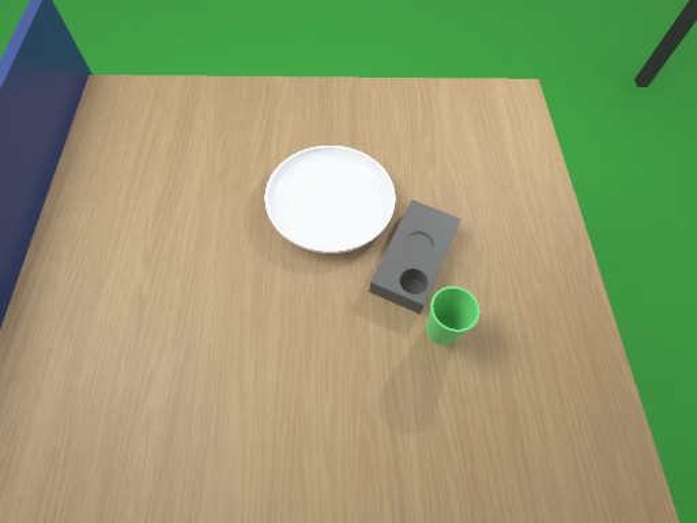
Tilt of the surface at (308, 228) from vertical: 88°
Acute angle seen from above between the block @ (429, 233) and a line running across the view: 65°
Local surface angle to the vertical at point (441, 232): 90°
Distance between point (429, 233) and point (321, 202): 19.3 cm
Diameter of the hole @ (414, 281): 4.3 cm
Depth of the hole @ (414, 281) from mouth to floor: 3.0 cm
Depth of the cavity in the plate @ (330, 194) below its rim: 2.7 cm
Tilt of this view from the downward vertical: 29°
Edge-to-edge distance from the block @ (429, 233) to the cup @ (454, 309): 1.3 cm
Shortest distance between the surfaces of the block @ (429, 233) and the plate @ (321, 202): 1.8 cm
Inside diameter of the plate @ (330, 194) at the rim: 20.8 cm
